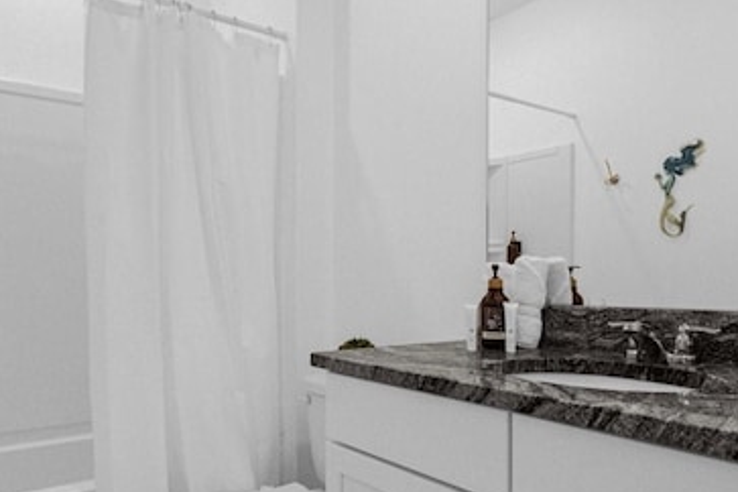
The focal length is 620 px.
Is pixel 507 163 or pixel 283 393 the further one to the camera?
pixel 283 393

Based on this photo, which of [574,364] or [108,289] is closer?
[574,364]

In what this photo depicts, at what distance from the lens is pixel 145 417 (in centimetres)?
186

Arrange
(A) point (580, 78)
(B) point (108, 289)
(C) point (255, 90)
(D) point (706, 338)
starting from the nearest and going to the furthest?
(D) point (706, 338), (A) point (580, 78), (B) point (108, 289), (C) point (255, 90)

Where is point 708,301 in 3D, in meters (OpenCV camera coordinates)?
(0.72, 0.12, 1.28)

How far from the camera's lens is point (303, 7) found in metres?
2.37

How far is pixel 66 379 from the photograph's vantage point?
262cm

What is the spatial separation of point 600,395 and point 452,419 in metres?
0.27

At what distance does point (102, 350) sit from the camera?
1.85 meters

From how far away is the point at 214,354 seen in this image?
202 cm

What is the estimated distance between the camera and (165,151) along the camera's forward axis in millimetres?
1999

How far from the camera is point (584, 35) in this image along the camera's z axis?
1538mm

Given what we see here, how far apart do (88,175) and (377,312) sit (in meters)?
1.01

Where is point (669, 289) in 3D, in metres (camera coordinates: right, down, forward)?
(0.67, 0.10, 1.35)

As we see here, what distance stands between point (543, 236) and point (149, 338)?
1.20m

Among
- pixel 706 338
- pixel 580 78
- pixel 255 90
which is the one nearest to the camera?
pixel 706 338

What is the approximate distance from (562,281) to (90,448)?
207cm

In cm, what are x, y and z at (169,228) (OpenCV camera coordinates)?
(-62, -5, 199)

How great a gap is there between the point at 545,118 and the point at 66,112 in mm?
2073

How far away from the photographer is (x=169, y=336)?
6.47 feet

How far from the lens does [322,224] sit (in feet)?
7.80

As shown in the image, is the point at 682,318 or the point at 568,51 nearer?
the point at 682,318

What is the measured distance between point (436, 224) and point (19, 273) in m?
1.74
